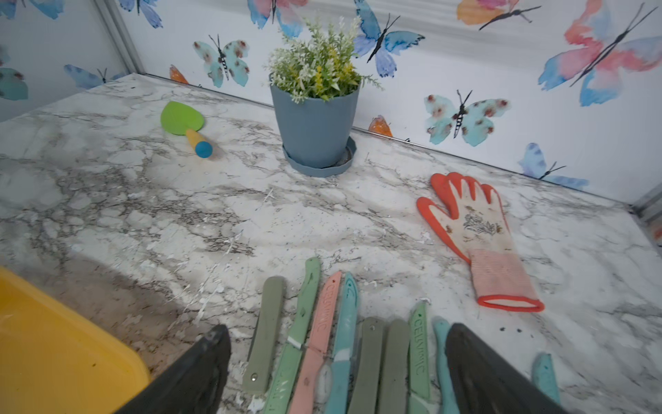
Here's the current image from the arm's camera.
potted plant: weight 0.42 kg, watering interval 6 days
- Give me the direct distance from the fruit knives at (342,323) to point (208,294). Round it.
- 15 cm.
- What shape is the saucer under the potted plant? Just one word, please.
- Round
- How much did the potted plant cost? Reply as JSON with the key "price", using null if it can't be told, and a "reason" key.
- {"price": null, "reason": "The photo doesn't show what the plant cost."}
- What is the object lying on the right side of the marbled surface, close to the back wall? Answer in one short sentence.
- It is an orange and white glove.
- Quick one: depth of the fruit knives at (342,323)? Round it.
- 24 cm.
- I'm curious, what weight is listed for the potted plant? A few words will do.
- 0.42 kg
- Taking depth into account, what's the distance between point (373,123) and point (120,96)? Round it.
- 56 cm.
